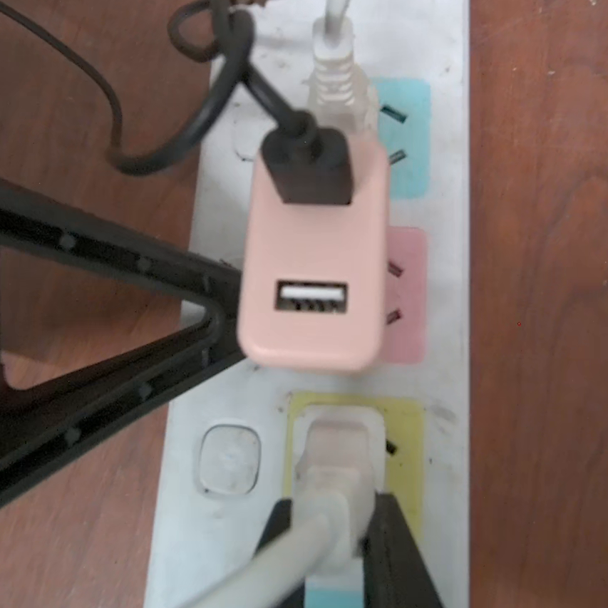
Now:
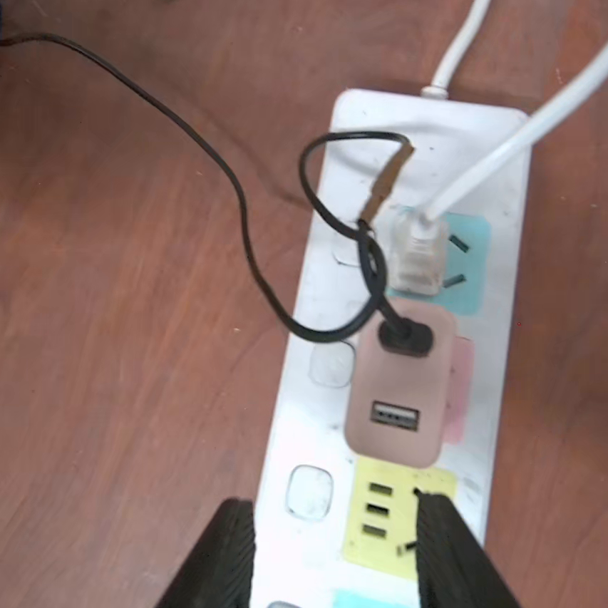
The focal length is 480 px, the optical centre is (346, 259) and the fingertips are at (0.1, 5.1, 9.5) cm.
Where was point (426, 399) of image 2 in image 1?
[355, 267]
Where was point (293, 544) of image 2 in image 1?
[211, 538]
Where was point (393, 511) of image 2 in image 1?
[343, 461]
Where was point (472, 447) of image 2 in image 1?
[438, 363]
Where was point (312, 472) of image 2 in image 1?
[230, 433]
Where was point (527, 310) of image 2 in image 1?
[489, 202]
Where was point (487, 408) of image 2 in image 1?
[451, 312]
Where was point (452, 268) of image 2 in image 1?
[390, 142]
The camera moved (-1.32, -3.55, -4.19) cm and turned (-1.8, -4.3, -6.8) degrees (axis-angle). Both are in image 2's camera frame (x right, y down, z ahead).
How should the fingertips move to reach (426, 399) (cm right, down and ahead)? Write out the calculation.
Match in image 1: (355, 267)
Lens distortion: small
Without the rotation = (355, 267) rotated by (1.8, 4.3, 6.8) degrees = (391, 255)
Shift in y = 255 − 399 = -144 px
Pixels from centre = 255 − 259 = -4 px
Depth = (focal length × move down − pixels from centre × move ahead) ÷ shift = (480 × (-3.55) − (-4) × (-4.19)) ÷ (-144) = (-1704 − 16.76) ÷ (-144) = -1720.76 ÷ (-144) = 11.9 cm
Right of the camera ≈ 2.0 cm
Down from the camera ≈ 3.2 cm
From the fingertips = (right, down, depth) − fingertips = (2.0, 3.2, 11.9) − (0.1, 5.1, 9.5) = (1.9, -1.9, 2.4) cm
Between the fingers? no
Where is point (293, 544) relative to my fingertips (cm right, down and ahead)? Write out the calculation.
Match in image 1: (211, 538)
Lens distortion: small
Without the rotation = (211, 538) rotated by (1.8, 4.3, 6.8) degrees = (221, 498)
Shift in x = 221 − 293 = -72 px
Pixels from centre = 221 − 346 = -125 px
Depth = (focal length × move right − pixels from centre × move ahead) ÷ shift = (480 × (-1.32) − (-125) × (-4.19)) ÷ (-72) = (-633.6 − 523.75) ÷ (-72) = -1157.35 ÷ (-72) = 16.1 cm
Right of the camera ≈ -1.8 cm
Down from the camera ≈ 8.9 cm
From the fingertips = (right, down, depth) − fingertips = (-1.8, 8.9, 16.1) − (0.1, 5.1, 9.5) = (-1.9, 3.8, 6.6) cm
Between the fingers? no
